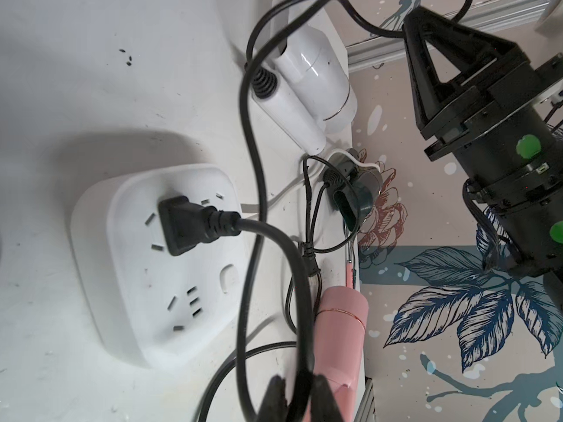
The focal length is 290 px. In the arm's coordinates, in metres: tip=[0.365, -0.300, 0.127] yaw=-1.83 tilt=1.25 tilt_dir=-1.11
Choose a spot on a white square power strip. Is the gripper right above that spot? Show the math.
White square power strip: pixel (164, 301)
Going straight down, the gripper lands at: (86, 357)
Error right in the picture ~ 0.015 m
Error up in the picture ~ 0.024 m
Picture right, in the arm's axes = (cos(yaw), sin(yaw)) = (cos(-1.83), sin(-1.83)) = (-0.256, -0.967)
Picture up, in the arm's axes = (-sin(yaw), cos(yaw)) = (0.967, -0.256)
Move = error right * picture right + error up * picture up = 0.015 * (-0.256, -0.967) + 0.024 * (0.967, -0.256) = (0.019, -0.021) m
Target = tip + move = (0.365, -0.300) + (0.019, -0.021) = (0.384, -0.321) m
Length of the move = sqrt(0.019**2 + (-0.021)**2) = 0.028 m
Lined up (within 0.02 m)? 0.028 >= 0.02, so no
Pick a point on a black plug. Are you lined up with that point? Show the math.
Black plug: pixel (193, 223)
Going straight down, the gripper lands at: (86, 357)
Error right in the picture ~ 0.013 m
Error up in the picture ~ 0.058 m
Picture right, in the arm's axes = (cos(yaw), sin(yaw)) = (cos(-1.83), sin(-1.83)) = (-0.256, -0.967)
Picture up, in the arm's axes = (-sin(yaw), cos(yaw)) = (0.967, -0.256)
Move = error right * picture right + error up * picture up = 0.013 * (-0.256, -0.967) + 0.058 * (0.967, -0.256) = (0.053, -0.027) m
Target = tip + move = (0.365, -0.300) + (0.053, -0.027) = (0.418, -0.327) m
Length of the move = sqrt(0.053**2 + (-0.027)**2) = 0.059 m
Lined up (within 0.02 m)? 0.059 >= 0.02, so no
